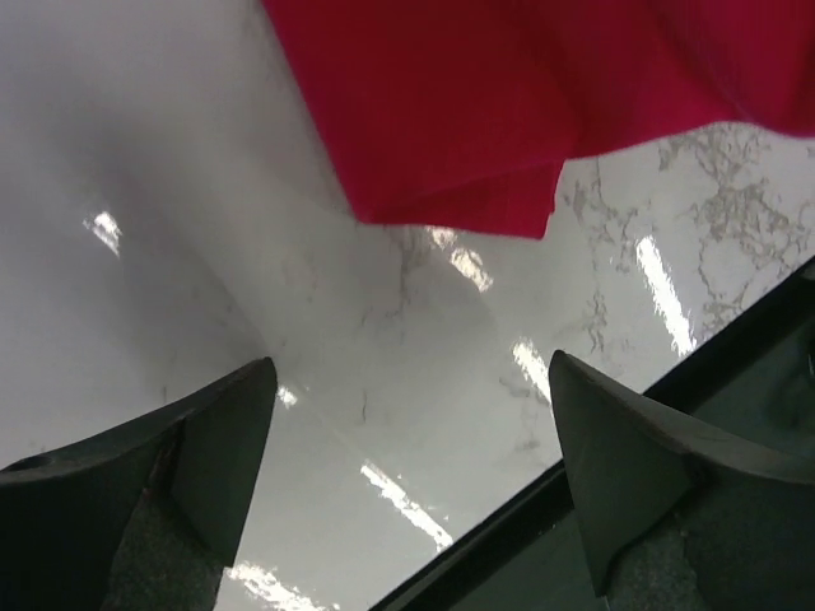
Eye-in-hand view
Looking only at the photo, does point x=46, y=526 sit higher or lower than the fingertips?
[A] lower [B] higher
A
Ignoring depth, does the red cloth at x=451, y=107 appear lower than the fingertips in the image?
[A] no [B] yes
A
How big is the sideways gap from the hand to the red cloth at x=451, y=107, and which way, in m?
0.012 m right
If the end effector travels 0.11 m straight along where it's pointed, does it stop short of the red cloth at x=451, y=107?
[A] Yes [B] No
B
